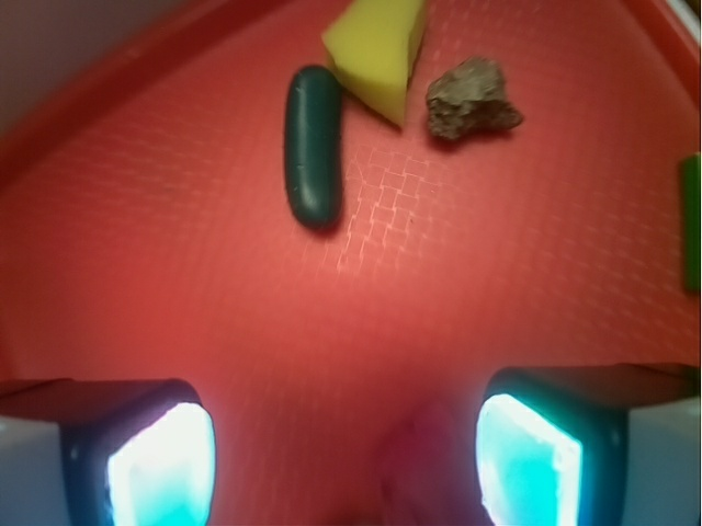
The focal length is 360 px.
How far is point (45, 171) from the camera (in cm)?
18.8
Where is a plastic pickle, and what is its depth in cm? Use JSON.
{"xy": [314, 144], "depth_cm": 15.4}
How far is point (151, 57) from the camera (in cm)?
17.8
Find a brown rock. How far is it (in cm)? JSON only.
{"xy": [472, 99], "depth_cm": 13.7}
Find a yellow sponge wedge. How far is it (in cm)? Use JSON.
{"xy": [381, 49], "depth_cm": 14.4}
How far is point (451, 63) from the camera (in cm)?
16.7
